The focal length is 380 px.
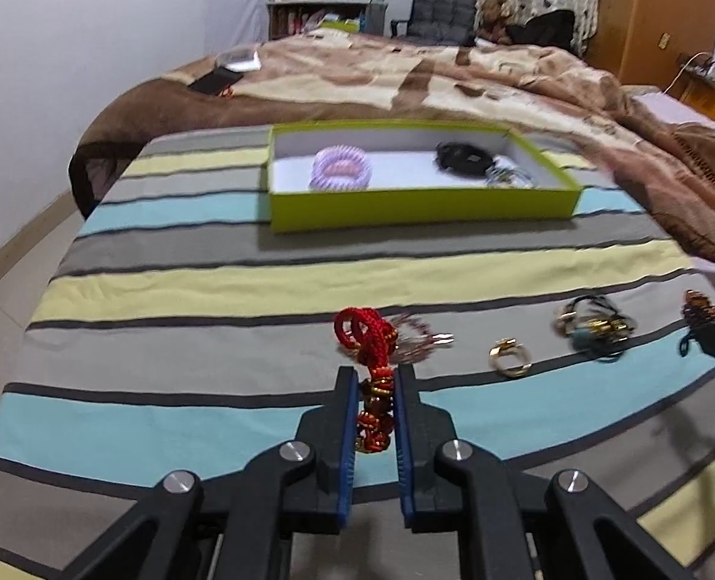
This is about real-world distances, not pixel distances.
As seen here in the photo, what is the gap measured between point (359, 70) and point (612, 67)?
5.319 feet

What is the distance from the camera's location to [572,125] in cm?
73.7

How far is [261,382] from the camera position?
184 mm

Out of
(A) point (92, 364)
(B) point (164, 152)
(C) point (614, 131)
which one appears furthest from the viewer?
(C) point (614, 131)

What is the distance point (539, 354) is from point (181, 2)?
211.3 cm

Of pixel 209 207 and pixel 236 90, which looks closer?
pixel 209 207

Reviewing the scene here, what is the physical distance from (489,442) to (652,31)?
2201mm

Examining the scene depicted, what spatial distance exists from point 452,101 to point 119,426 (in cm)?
88.2

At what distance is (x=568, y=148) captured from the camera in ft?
1.521

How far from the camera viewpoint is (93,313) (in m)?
0.205

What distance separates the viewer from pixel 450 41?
6.512 ft

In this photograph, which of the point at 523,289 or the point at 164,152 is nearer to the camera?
the point at 523,289

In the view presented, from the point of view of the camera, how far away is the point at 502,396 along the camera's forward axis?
0.596ft

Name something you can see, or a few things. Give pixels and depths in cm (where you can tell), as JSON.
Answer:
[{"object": "pink coil hair tie", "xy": [340, 169]}, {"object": "brown blanket", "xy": [502, 84]}, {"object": "gold ring", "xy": [510, 356]}, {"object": "green box", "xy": [422, 213], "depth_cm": 28.3}, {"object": "turquoise bead", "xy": [583, 334], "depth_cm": 20.5}, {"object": "black band", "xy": [462, 156]}]

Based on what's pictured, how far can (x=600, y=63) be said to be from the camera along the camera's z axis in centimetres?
164.6

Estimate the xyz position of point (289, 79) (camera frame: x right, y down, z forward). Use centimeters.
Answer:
(-16.9, -50.5, 80.4)

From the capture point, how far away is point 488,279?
246 millimetres

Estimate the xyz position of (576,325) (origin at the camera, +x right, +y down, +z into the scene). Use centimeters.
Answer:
(13.8, 2.3, 21.2)
